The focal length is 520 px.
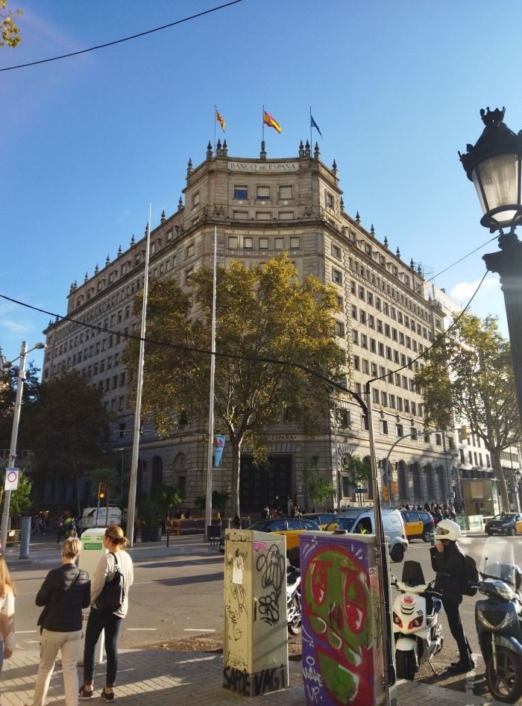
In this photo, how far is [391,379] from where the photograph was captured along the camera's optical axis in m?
55.1

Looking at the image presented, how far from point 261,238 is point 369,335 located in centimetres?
1557

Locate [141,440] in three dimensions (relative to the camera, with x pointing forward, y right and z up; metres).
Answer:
(49.75, -11.49, -8.41)

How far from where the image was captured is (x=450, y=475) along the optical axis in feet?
210

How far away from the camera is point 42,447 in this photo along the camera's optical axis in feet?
151

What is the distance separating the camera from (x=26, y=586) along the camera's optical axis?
1435 centimetres

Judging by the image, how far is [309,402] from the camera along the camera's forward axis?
2978 centimetres

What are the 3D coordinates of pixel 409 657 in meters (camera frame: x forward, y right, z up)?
(6.16, 1.76, -3.62)

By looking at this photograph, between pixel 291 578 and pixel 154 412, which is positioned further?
pixel 154 412

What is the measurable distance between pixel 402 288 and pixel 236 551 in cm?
6103

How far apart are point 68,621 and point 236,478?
25.2 meters

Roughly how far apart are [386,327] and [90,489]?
3701cm

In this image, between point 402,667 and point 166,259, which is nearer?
point 402,667

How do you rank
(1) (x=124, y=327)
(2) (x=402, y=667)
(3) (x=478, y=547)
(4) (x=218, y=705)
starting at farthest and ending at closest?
(1) (x=124, y=327)
(3) (x=478, y=547)
(2) (x=402, y=667)
(4) (x=218, y=705)

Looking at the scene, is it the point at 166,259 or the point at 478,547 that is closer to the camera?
the point at 478,547

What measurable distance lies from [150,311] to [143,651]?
25657 mm

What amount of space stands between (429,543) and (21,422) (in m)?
39.1

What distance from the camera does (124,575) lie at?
6.01m

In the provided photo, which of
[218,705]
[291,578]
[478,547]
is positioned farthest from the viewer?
[478,547]

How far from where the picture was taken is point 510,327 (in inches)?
141

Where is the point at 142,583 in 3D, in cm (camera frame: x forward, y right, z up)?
(1455, -332, -646)

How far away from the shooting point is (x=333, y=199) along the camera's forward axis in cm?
4981

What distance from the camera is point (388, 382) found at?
5438cm
